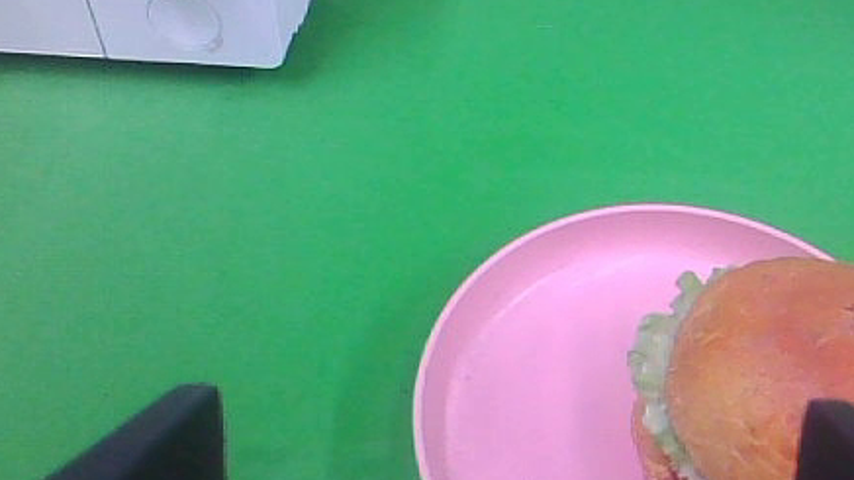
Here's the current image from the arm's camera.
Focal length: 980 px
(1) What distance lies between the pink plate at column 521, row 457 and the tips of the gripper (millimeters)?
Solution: Around 269 millimeters to the pink plate at column 521, row 457.
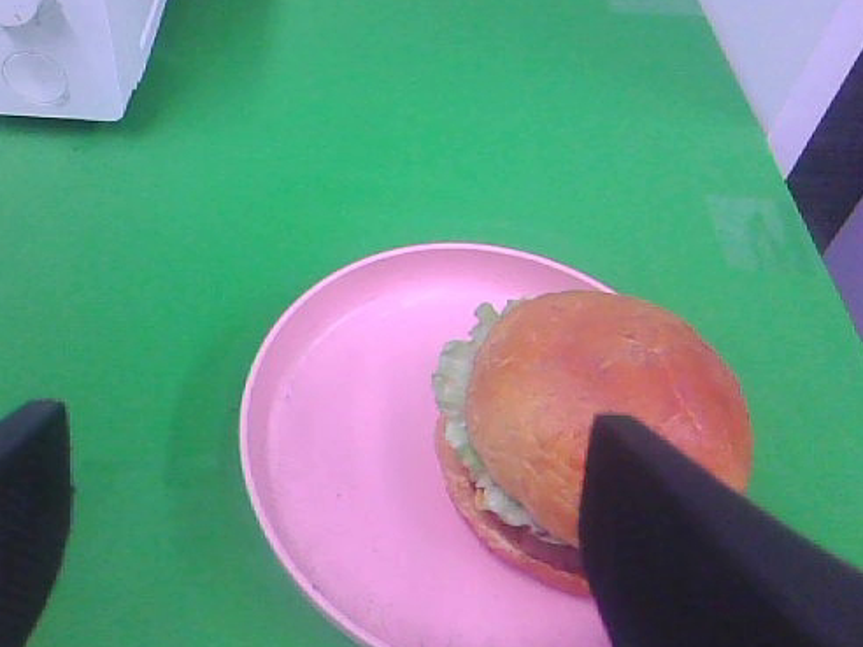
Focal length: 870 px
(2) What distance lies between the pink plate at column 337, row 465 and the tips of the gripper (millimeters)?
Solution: Around 271 millimeters to the pink plate at column 337, row 465.
